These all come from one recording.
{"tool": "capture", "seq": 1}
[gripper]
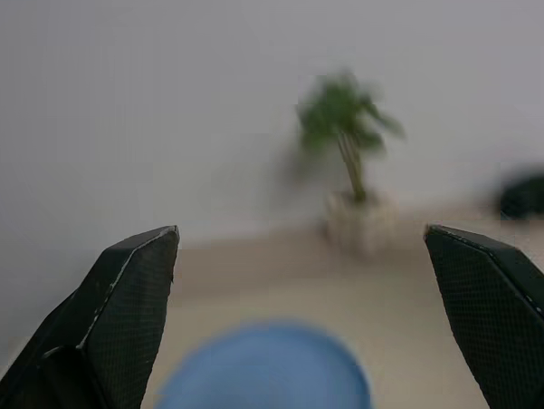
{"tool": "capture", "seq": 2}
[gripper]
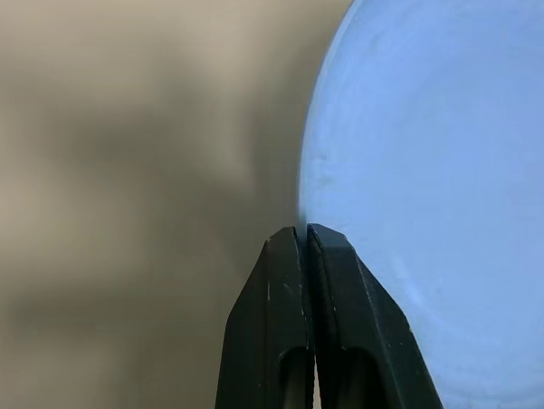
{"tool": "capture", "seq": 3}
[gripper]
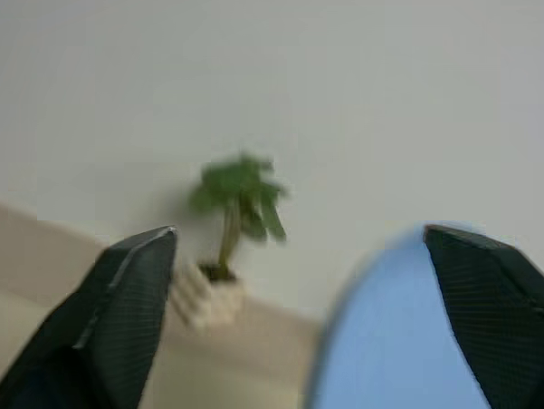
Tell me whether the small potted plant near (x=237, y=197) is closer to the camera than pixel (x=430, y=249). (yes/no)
no

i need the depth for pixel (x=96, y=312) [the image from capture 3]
0.060 metres

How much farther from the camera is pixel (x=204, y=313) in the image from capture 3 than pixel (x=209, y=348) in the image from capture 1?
0.170 metres

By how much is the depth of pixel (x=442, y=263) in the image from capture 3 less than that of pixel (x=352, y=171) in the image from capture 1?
0.483 metres

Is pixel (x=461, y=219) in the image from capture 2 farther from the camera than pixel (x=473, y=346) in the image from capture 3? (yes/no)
yes

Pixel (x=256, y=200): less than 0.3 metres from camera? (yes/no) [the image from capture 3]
no

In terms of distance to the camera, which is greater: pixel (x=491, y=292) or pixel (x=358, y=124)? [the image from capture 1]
pixel (x=358, y=124)

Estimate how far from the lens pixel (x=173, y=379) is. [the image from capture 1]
0.347 metres

